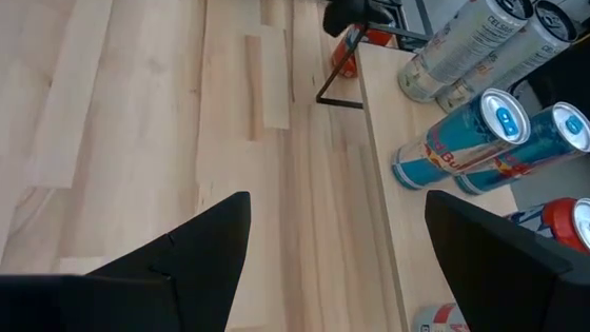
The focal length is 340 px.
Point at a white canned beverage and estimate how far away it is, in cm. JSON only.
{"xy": [496, 11], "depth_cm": 32.1}
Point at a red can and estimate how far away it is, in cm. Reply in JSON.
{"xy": [571, 220], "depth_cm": 28.1}
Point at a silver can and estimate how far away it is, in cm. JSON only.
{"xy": [548, 35], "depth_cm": 33.2}
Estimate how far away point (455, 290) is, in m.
0.090
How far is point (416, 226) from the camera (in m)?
0.365
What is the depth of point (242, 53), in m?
0.564
